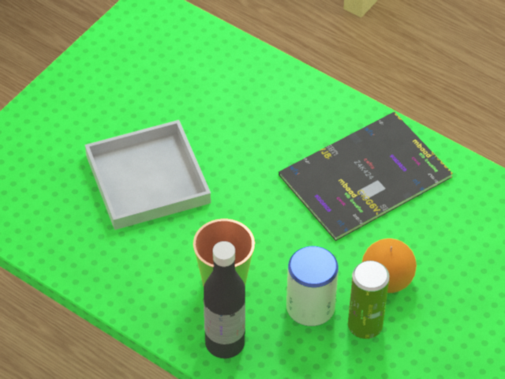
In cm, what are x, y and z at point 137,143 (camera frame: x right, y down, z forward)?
(-18.8, -7.6, 261.4)

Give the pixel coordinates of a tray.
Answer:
(147,174)

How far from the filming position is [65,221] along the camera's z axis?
251.8 centimetres

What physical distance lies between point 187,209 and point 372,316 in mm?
375

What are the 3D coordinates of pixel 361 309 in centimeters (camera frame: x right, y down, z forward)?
(15.9, 17.4, 232.3)

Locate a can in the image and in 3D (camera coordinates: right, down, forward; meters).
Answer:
[368,299], at (0.166, 0.158, 2.300)

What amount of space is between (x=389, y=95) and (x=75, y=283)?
5.385 ft

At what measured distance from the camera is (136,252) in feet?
8.14

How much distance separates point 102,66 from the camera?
272.3 centimetres

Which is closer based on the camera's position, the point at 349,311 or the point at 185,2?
the point at 349,311

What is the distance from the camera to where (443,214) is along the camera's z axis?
8.308ft

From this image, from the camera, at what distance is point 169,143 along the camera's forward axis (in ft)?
8.58

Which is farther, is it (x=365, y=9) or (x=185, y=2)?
(x=365, y=9)

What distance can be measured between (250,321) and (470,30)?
1851 mm

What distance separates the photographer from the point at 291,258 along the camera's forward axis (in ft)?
7.69

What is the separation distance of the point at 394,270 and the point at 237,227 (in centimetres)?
24.3

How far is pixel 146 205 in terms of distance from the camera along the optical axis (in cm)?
253.5

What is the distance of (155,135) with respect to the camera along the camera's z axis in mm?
2616

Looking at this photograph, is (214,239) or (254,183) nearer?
(214,239)
